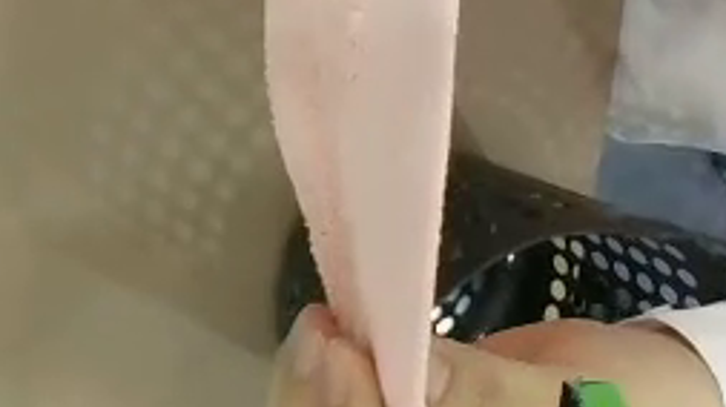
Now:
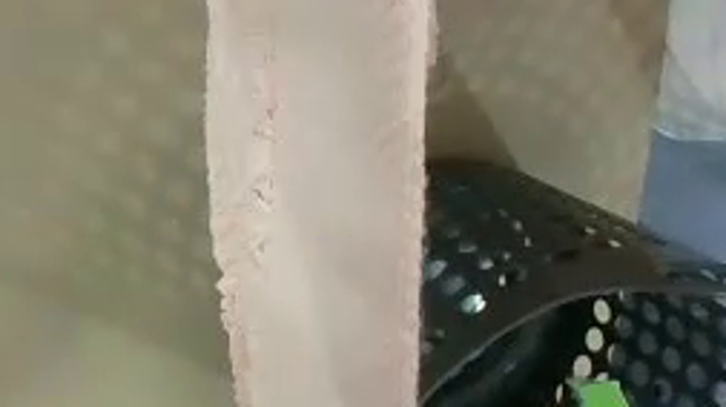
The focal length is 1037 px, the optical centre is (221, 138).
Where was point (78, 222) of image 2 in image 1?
[111, 188]
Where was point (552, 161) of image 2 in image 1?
[518, 154]
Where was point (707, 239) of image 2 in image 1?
hidden
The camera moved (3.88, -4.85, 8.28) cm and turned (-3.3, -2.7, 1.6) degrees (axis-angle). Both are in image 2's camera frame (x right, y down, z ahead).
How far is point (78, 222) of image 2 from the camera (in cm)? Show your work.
In image 1: (111, 188)
Lens distortion: small
Without the rotation = (111, 188) rotated by (3.3, 2.7, -1.6) degrees = (161, 131)
Shift in y = 131 - 222 = -91 px
Pixels from centre = 131 - 138 = -7 px
Depth = (focal length * move down - pixels from centre * move ahead) / shift = (1037 * (-4.85) - (-7) * 8.28) / (-91) = (-5029.45 - (-57.96)) / (-91) = -4971.49 / (-91) = 54.6 cm
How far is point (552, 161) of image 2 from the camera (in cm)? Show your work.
In image 1: (518, 154)
Lens distortion: too large to triangulate
Estimated depth ~ 59.6 cm
